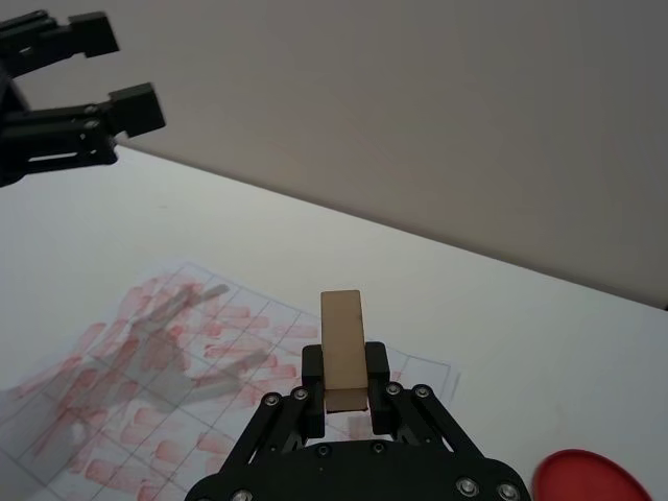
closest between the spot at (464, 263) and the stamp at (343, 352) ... The stamp at (343, 352)
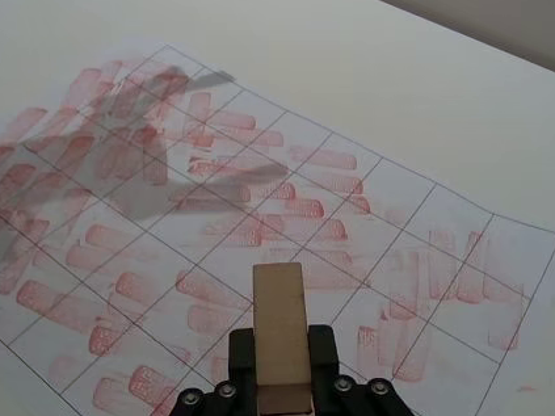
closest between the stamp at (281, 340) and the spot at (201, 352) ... The stamp at (281, 340)
